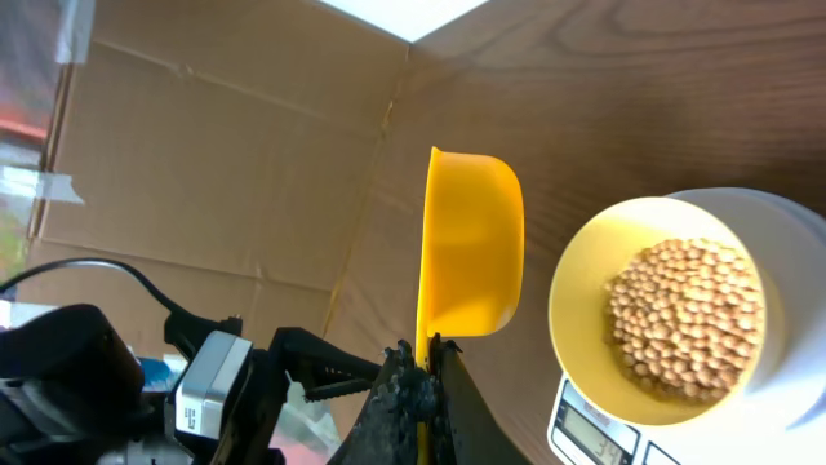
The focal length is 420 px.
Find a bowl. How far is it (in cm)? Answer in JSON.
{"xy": [649, 220], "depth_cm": 23.4}
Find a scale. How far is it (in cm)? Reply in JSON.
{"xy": [767, 428], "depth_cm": 19.9}
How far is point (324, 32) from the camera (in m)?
0.876
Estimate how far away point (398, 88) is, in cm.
94.6
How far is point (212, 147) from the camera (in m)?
0.853
